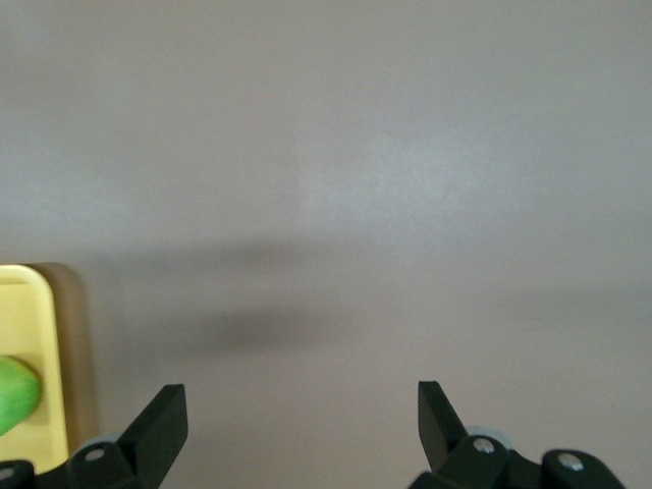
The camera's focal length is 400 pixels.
Question: Length of the straight line joining pixel (330, 313) and pixel (363, 411)? I need it in inches. No need to be exact. Use a full sentence.
Answer: The 3D distance between pixel (330, 313) and pixel (363, 411) comes to 5 in.

Question: Quick one: depth of pixel (363, 411)? I need it in inches. No need to be exact. Use a full sentence.
Answer: Along the camera's viewing axis, pixel (363, 411) is 17 in out.

Question: Find the depth of pixel (336, 68). I need it in inches. No need to be exact. Use a full sentence.
Answer: The z-distance from the camera to pixel (336, 68) is 16 in.

Question: depth of pixel (634, 294)
I need it in inches. No need to be exact. Use a full sentence.
Answer: Pixel (634, 294) sits 16 in from the camera.

Question: Tell me the distance between pixel (361, 280) and pixel (544, 94). I need it in inches. No need to be exact. Use a full sentence.
Answer: Pixel (544, 94) lies at a distance from pixel (361, 280) of about 11 in.

